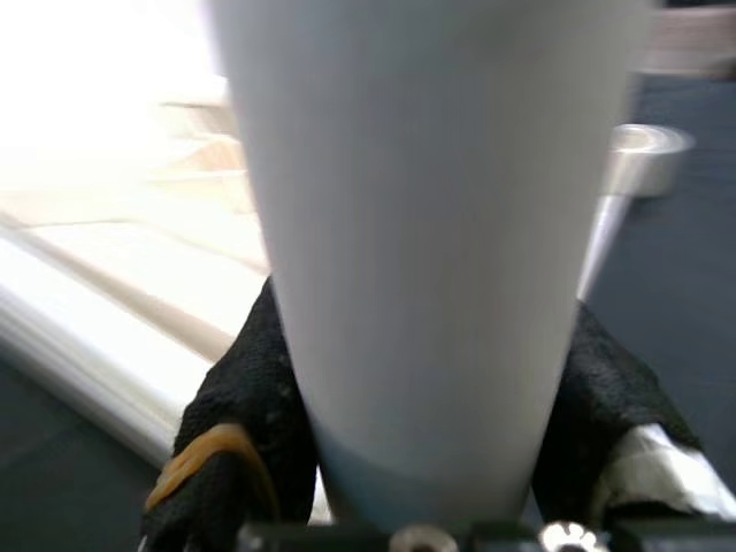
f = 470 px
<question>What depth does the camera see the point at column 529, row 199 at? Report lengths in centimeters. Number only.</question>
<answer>4.6</answer>
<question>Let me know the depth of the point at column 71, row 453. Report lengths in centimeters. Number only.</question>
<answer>17.8</answer>
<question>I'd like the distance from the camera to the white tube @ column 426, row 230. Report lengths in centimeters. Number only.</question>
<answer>4.7</answer>
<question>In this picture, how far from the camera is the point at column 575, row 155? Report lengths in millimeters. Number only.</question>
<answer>46</answer>
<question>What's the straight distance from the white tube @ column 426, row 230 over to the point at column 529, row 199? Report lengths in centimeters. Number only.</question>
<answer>1.1</answer>
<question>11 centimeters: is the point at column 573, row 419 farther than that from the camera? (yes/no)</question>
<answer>No</answer>
